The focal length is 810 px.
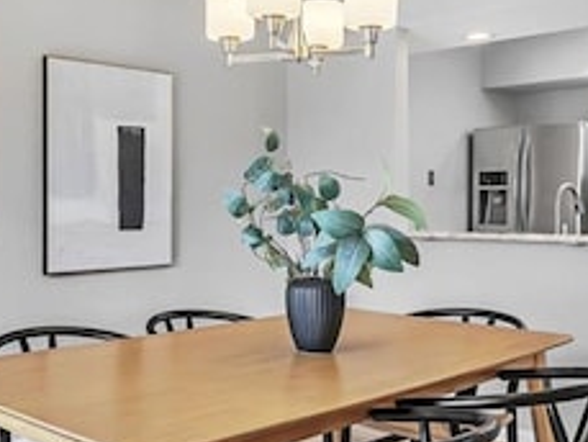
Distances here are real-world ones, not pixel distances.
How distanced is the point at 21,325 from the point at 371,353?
1939 mm

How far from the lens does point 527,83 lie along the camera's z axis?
6114 mm

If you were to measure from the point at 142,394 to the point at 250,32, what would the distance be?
123 cm

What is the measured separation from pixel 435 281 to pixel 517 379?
81.5 inches

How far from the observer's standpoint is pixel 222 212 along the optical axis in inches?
179

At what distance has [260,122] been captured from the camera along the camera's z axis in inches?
187

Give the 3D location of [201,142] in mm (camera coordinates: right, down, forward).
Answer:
(-519, -430, 4428)

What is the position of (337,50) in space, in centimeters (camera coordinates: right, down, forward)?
(13, -53, 256)

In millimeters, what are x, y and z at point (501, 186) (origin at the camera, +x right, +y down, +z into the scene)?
(1463, -249, 6023)

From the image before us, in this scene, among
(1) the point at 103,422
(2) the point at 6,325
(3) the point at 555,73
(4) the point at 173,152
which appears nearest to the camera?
(1) the point at 103,422

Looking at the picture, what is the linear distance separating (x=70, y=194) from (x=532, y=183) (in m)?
3.46

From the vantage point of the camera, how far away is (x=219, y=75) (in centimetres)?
451

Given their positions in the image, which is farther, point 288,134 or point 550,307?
point 288,134

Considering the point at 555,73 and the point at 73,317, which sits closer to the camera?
the point at 73,317

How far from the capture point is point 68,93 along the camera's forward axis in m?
3.75

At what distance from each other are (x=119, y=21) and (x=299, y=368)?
2.49 meters

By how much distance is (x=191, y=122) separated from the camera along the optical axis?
4.37m

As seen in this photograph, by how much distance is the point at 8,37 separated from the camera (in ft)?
11.6

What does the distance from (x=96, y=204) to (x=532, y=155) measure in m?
3.33

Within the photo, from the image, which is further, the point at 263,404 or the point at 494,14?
the point at 494,14

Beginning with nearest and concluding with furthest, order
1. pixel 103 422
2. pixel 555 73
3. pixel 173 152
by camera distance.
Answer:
1. pixel 103 422
2. pixel 173 152
3. pixel 555 73

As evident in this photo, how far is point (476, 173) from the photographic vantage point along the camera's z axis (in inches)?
242

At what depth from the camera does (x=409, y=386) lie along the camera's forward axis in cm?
192
